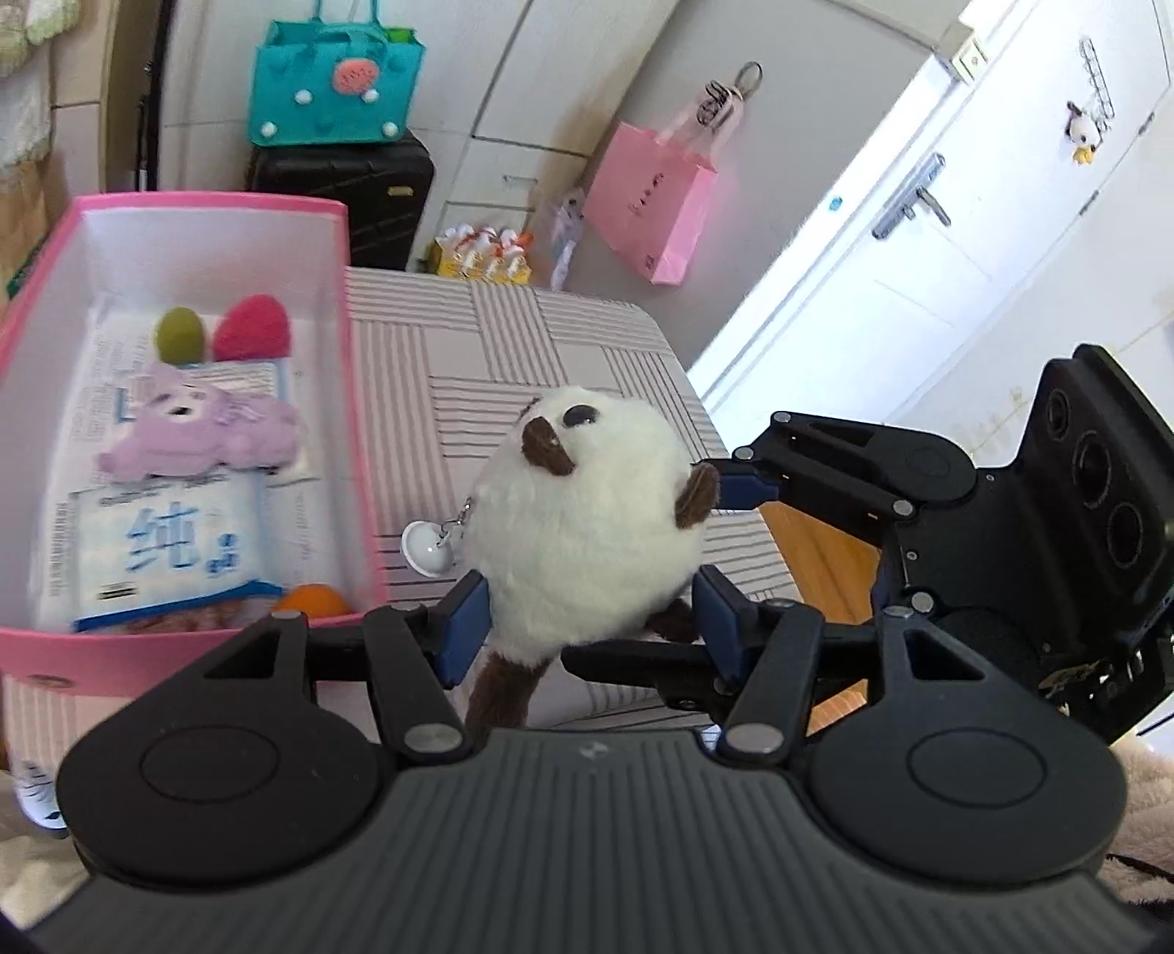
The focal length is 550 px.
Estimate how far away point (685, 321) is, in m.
1.089
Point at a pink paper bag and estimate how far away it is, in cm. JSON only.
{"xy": [654, 183], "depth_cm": 102.8}
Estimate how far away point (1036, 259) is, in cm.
111.2
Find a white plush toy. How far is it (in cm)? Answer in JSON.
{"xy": [585, 531], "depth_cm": 14.4}
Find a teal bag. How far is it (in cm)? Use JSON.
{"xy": [328, 84], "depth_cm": 67.4}
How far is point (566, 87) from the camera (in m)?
1.069
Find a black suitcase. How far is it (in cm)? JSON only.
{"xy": [381, 183], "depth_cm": 85.6}
